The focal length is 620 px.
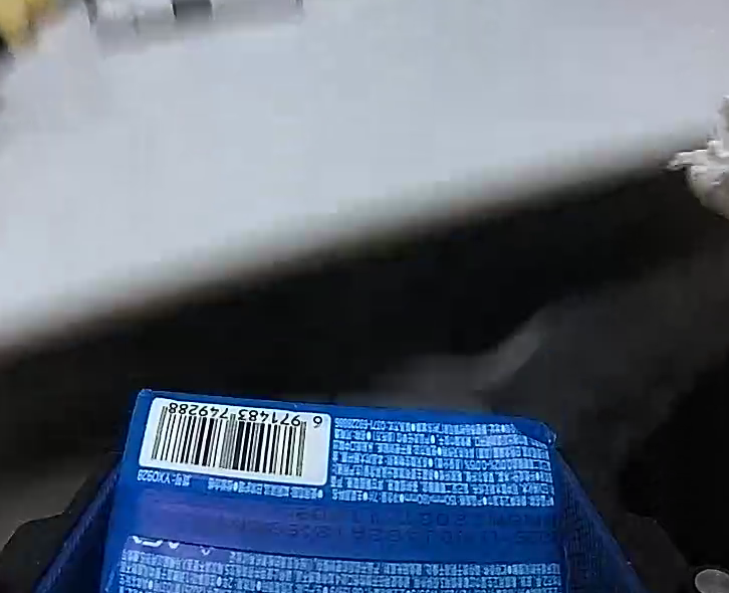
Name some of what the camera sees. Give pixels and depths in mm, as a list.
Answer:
- blue box (338, 526): 88 mm
- broad grey table (338, 134): 213 mm

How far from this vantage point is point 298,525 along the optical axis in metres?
0.087

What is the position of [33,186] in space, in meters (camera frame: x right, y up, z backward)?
(-0.119, 0.040, -0.197)

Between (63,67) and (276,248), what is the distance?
20.1 cm

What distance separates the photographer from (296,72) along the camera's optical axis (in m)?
0.252

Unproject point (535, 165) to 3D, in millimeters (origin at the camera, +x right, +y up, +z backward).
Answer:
(57, 43, -197)

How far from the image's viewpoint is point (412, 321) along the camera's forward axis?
0.218 m

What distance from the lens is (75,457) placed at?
19.8 centimetres

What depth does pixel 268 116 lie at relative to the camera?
223 mm

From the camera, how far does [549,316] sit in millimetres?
259

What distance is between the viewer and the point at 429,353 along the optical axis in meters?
0.240

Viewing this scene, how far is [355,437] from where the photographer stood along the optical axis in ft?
0.318

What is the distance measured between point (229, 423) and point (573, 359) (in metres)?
0.248

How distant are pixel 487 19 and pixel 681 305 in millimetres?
191

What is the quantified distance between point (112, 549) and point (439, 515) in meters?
0.051

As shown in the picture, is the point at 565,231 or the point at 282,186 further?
the point at 565,231

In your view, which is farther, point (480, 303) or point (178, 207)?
point (480, 303)

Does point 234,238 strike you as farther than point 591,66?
No
